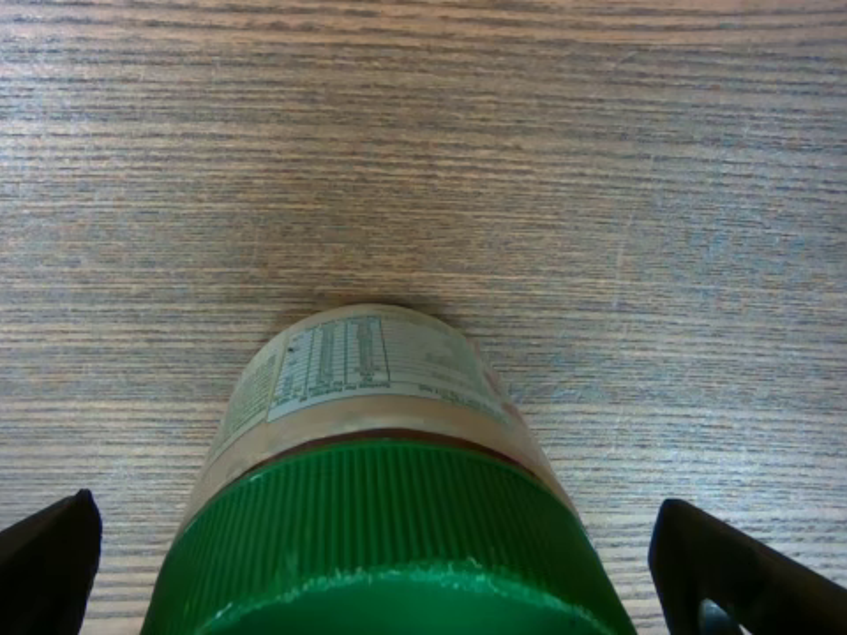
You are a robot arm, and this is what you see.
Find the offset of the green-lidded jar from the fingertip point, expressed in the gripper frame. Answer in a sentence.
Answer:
You'd move 0 centimetres to the right, 2 centimetres up and 2 centimetres back.
